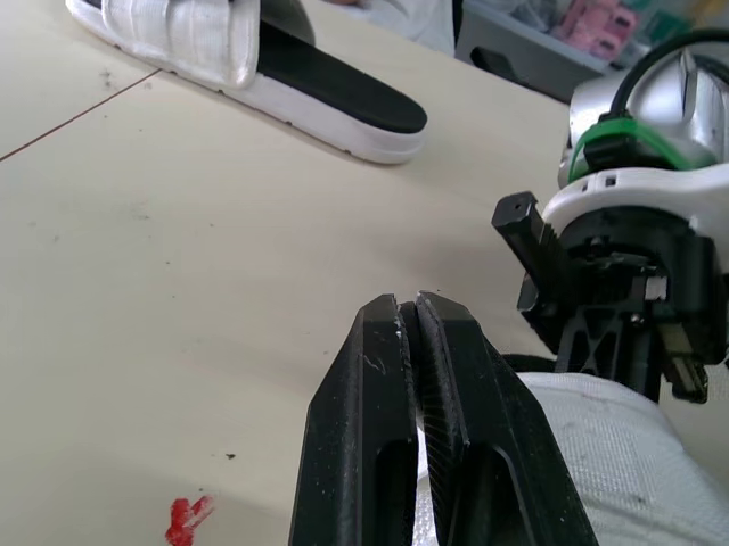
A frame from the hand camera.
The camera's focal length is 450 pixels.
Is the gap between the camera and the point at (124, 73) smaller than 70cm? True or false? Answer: true
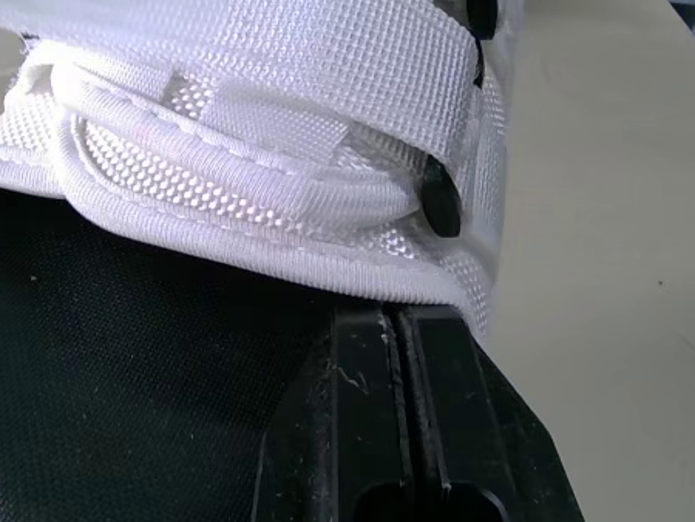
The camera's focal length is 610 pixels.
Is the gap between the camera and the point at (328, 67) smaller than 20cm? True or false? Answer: true
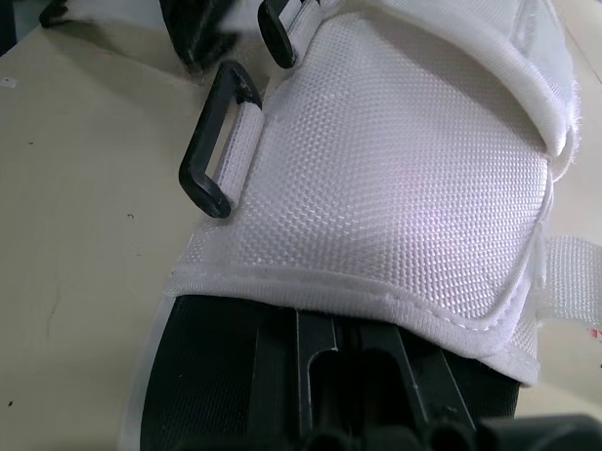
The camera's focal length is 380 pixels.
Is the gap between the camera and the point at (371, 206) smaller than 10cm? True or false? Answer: true
